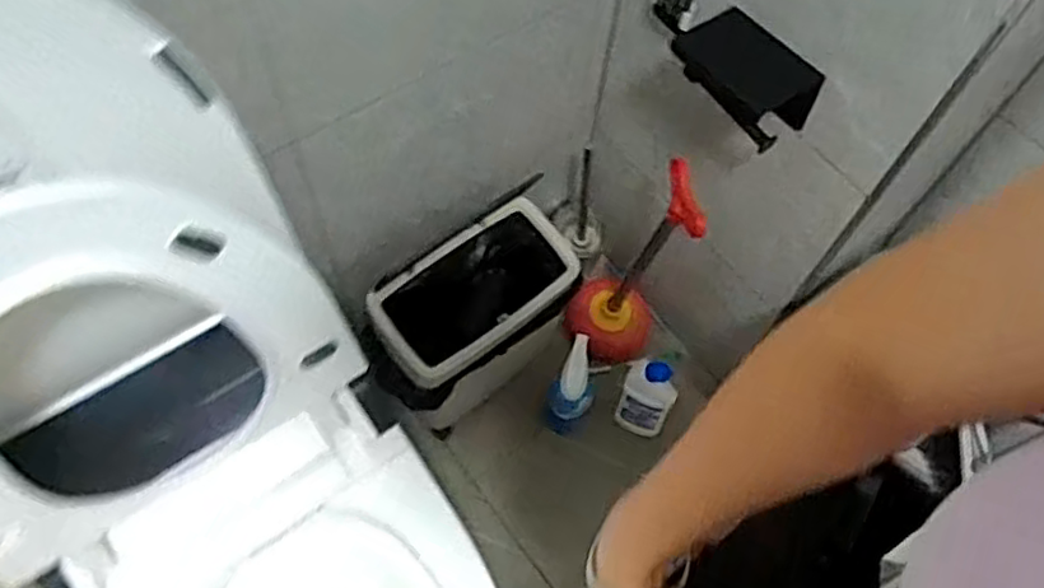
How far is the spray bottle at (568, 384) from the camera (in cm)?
131.3
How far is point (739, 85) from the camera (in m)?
0.870
